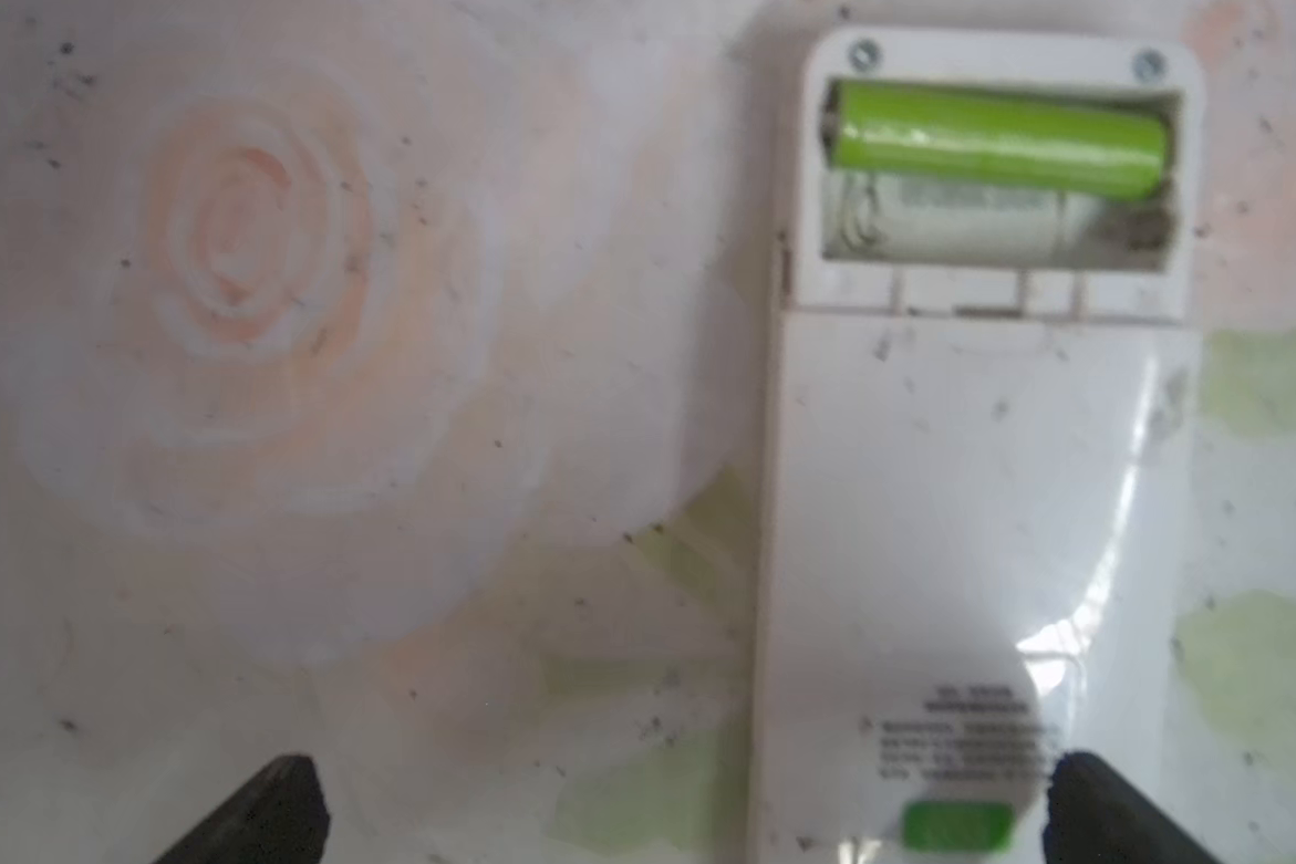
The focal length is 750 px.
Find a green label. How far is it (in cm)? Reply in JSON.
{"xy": [941, 829], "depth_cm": 10.2}
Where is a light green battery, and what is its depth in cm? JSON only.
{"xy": [985, 137], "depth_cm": 9.5}
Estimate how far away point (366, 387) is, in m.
0.114
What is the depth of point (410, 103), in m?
0.110
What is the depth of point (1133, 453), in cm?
9.8
